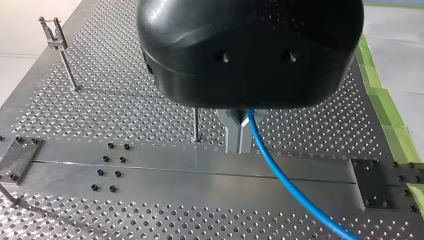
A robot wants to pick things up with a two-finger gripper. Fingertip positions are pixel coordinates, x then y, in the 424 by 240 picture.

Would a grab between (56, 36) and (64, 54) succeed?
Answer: No

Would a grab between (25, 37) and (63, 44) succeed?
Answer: No

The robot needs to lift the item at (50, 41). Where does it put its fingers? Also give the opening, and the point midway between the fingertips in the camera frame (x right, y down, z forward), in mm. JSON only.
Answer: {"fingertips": [[34, 35], [72, 28]], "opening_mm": 67, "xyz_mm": [-303, -178, 576]}

